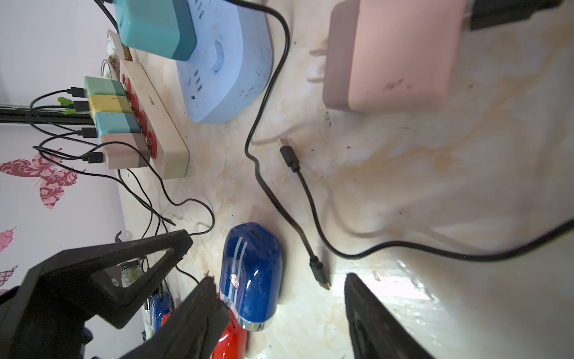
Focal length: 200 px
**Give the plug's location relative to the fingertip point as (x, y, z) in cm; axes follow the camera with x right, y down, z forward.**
2.6, 1.1, 3.8

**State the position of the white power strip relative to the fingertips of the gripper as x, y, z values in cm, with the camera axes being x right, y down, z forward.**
-17.0, -11.2, 18.1

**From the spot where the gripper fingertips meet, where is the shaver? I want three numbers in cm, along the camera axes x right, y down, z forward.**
-2.1, 1.8, 5.2

